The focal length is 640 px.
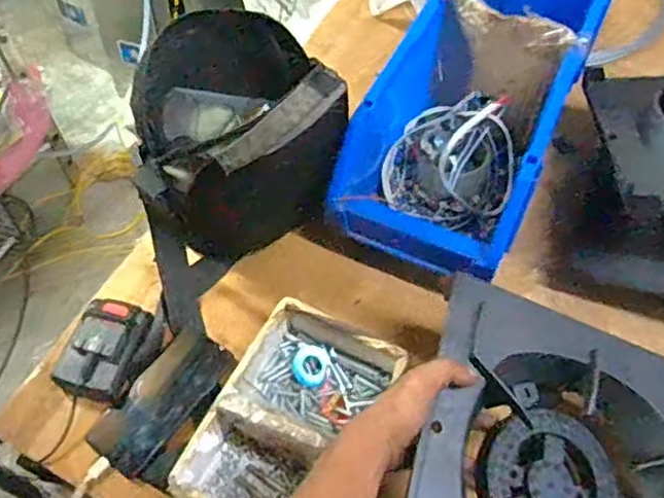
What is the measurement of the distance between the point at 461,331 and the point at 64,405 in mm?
432

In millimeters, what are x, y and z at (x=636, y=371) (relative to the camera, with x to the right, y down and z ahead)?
(288, 116, 610)

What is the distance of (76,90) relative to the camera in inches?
86.23

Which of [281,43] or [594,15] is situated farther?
[594,15]

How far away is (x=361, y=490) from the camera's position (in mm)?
493

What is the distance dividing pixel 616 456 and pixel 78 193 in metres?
1.748

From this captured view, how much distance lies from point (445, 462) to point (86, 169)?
181.7 centimetres

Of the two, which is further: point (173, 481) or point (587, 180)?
point (587, 180)

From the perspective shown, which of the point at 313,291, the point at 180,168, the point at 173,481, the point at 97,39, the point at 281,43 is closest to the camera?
the point at 173,481

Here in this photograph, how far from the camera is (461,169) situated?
0.826 metres

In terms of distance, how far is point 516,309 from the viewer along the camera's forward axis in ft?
1.997

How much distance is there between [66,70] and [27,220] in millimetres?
671

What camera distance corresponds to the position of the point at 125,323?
70.1cm

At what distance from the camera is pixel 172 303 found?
74.6 centimetres

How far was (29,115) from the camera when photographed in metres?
1.614

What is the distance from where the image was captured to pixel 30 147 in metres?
1.659

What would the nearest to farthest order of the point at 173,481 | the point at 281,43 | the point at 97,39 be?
1. the point at 173,481
2. the point at 281,43
3. the point at 97,39

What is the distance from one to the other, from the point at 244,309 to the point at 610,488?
1.388ft

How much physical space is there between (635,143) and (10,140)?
4.824 feet

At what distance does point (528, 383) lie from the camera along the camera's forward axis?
609 millimetres

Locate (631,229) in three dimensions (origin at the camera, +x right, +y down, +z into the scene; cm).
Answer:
(32.8, -2.1, 70.8)

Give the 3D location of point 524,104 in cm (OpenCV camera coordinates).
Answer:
(24.9, -18.7, 83.5)

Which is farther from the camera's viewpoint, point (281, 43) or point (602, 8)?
point (602, 8)
